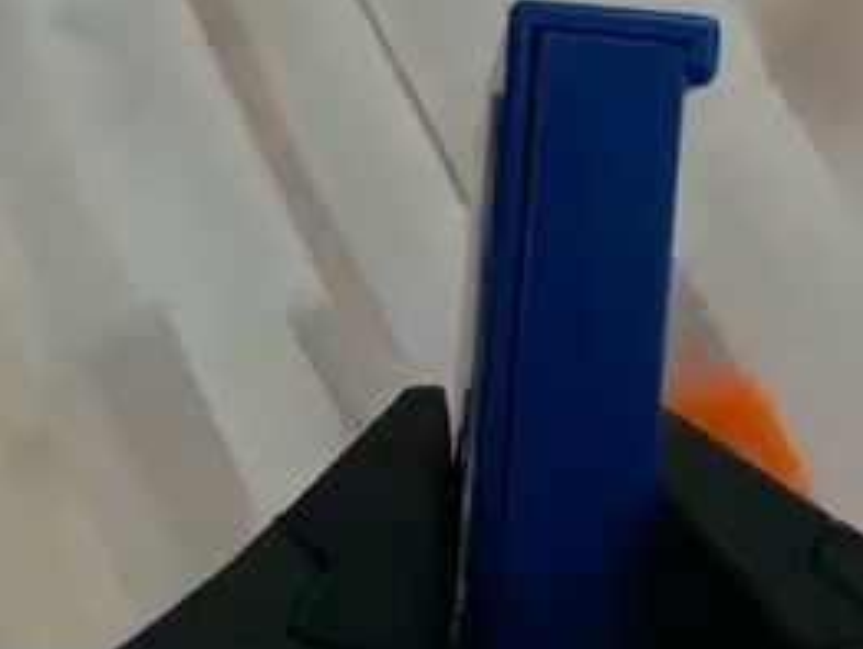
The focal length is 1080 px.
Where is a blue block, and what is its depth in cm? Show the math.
Pixel: (601, 60)
Opposite edges: (464, 402), (661, 420)
Size in pixels = √((661 - 464)² + (420 - 402)²) = 198 px
True size ≈ 1.6 cm
Distance = focal length × true size / size in pixels = 1080 × 1.6 / 198 = 8.7 cm
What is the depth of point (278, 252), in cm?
30.1
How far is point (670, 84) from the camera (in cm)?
8.7
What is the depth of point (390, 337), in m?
0.294
